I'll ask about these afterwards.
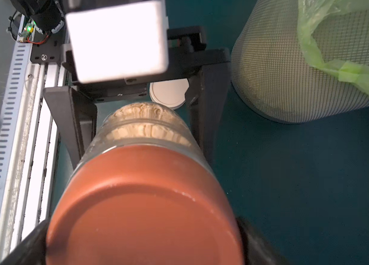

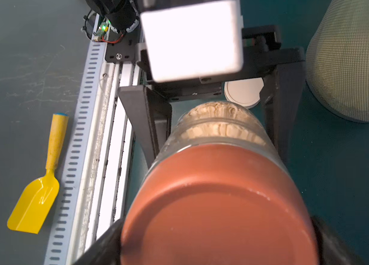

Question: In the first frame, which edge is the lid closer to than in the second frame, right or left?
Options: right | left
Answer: left

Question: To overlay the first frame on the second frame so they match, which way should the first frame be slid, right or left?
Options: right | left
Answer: right

